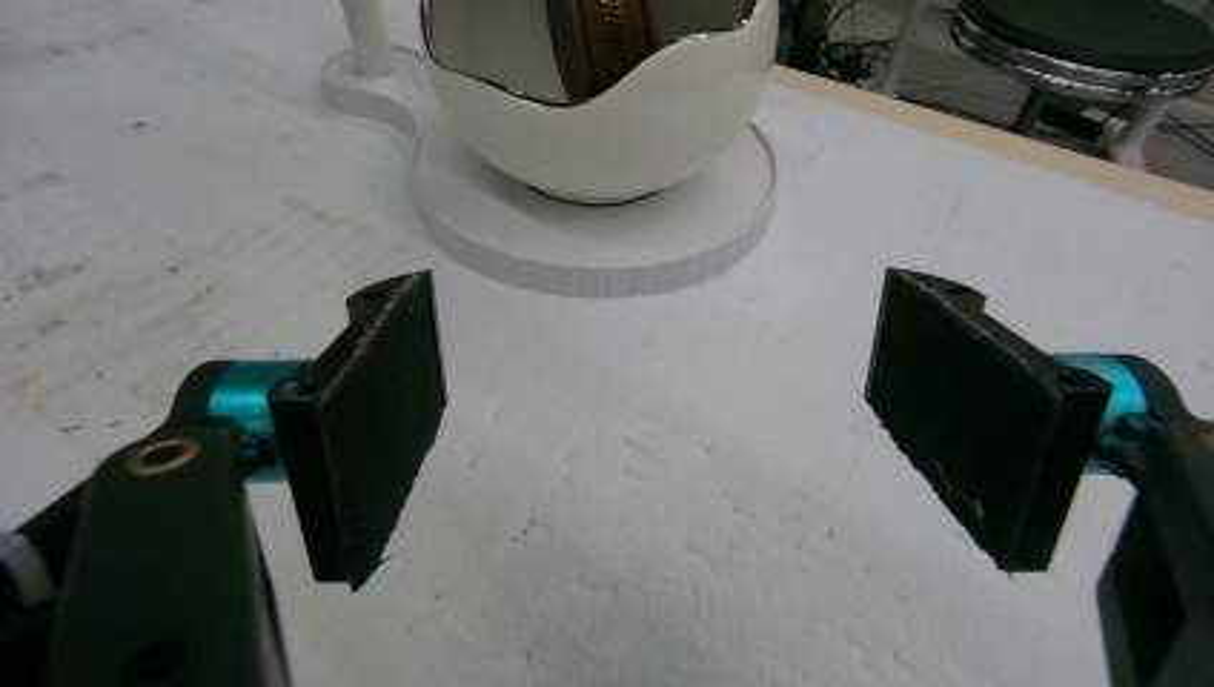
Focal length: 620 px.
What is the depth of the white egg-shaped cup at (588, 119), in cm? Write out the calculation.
Real size ≈ 11.0 cm
Opposite edges: (468, 142), (761, 88)
Size in pixels = sqrt((761 - 468)^2 + (142 - 88)^2) = 298 px
Depth = focal length * real size / size in pixels = 620 * 11.0 / 298 = 22.9 cm
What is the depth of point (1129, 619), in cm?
6.9
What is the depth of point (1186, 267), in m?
0.26
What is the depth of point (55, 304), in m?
0.23
